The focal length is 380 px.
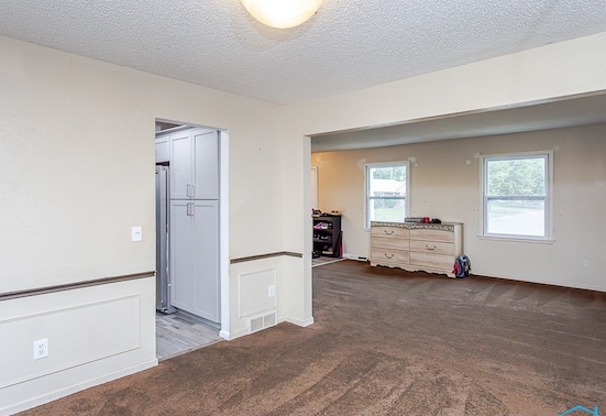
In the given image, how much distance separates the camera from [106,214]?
2.93 meters

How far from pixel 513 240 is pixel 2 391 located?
20.9 ft

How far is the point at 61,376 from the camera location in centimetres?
268

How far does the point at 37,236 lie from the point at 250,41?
6.28 feet

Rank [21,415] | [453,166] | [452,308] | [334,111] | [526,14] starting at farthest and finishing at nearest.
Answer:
[453,166], [452,308], [334,111], [21,415], [526,14]

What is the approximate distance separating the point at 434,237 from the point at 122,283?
5090 millimetres

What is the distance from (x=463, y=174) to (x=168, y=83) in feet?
16.8

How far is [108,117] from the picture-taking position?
2.94 meters

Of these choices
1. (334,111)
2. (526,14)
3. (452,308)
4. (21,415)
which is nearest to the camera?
(526,14)

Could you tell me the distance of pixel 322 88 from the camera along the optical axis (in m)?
3.53

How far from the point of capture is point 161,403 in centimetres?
254

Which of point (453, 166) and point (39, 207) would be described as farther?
point (453, 166)

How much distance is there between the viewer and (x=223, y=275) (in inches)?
148

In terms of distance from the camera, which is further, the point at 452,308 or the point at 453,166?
the point at 453,166

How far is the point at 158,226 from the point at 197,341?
1610mm

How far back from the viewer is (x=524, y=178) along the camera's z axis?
5883mm

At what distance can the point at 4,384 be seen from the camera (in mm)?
2469

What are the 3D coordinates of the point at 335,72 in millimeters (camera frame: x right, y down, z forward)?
(270, -1093, 3066)

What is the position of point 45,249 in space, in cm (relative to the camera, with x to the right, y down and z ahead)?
(-174, 28, 265)

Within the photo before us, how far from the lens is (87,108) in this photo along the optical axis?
2.84 meters

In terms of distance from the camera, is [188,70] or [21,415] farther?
[188,70]

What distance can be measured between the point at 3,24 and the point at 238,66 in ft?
4.60

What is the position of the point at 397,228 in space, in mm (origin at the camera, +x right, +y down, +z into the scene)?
(1771, 383, 6973)
